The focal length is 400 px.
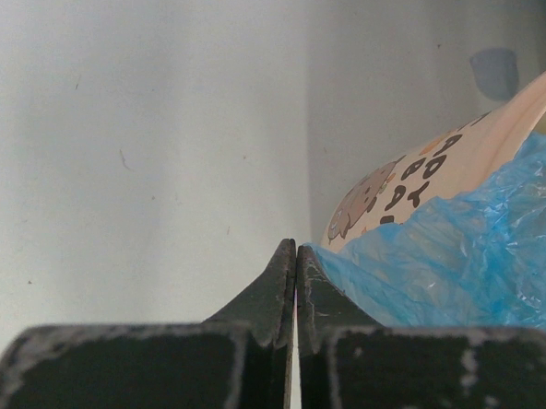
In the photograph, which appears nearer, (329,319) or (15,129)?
(329,319)

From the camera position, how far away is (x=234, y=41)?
0.364m

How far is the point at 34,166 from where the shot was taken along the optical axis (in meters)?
0.334

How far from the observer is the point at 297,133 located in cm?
36.9

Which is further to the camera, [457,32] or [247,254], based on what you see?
[457,32]

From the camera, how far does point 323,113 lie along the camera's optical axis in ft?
1.226

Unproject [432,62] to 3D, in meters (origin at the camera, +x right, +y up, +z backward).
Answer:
(0.164, 0.146, -0.394)

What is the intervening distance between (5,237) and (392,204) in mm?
301

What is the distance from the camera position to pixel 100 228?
0.338m

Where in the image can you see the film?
[536,260]

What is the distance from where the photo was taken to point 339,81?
37.8 cm

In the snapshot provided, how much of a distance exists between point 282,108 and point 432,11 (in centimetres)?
19.3

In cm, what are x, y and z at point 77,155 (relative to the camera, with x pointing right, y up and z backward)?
(-16.1, 4.1, -33.9)

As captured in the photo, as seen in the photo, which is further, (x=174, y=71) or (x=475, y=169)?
(x=174, y=71)

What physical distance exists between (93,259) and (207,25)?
22.6 centimetres

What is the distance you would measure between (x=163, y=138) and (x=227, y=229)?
96mm

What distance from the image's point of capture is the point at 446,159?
0.604 ft

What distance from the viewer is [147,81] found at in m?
0.351
